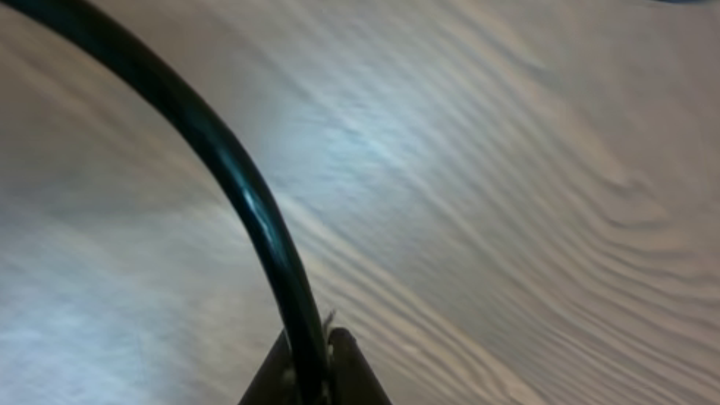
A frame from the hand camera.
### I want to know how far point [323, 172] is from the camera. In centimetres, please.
Looks like 21 cm.

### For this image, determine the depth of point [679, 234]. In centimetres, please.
I'd estimate 29 cm.

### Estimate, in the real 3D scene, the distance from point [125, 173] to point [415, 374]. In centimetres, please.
They're about 18 cm apart.

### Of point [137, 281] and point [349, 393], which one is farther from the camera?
Point [137, 281].

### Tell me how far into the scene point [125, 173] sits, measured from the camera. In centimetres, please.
That's 19 cm.

